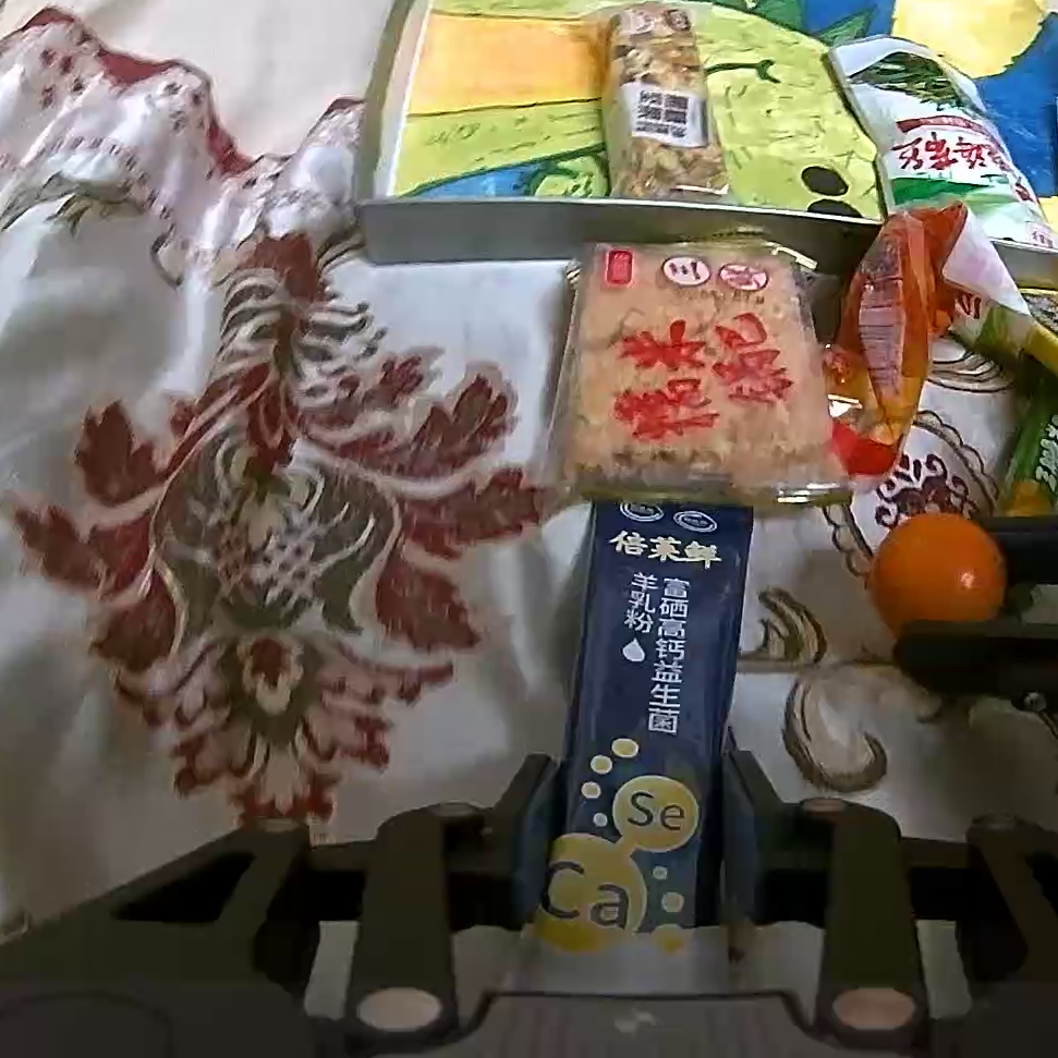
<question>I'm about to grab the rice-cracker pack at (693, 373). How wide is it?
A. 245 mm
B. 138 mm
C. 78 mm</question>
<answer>C</answer>
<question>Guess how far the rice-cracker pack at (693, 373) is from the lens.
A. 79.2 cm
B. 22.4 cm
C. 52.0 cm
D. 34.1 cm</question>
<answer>B</answer>
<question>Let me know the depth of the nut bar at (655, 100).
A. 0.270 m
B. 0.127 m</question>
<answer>A</answer>
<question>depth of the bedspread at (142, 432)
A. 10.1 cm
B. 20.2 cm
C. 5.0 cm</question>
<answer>B</answer>
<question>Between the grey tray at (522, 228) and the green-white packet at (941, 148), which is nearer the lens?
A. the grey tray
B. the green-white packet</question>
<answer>A</answer>
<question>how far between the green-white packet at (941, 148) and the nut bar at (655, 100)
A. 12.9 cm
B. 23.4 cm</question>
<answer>A</answer>
